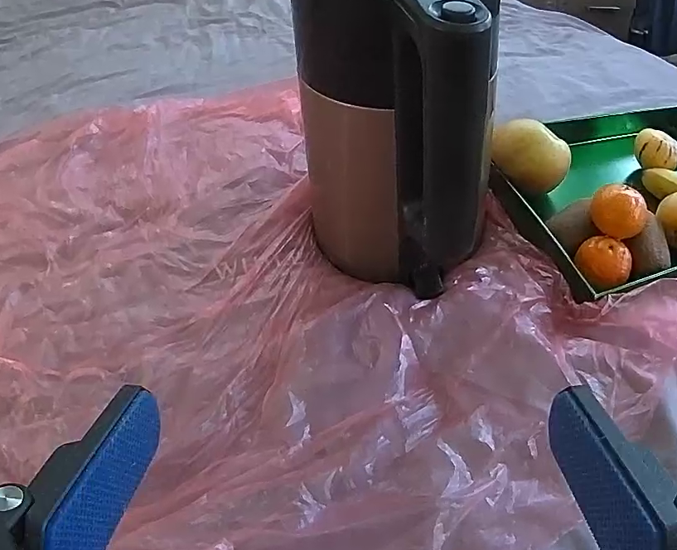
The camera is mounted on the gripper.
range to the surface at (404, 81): 10 in
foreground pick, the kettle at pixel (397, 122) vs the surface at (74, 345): The kettle at pixel (397, 122)
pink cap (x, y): Not in this picture
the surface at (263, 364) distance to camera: 12 in
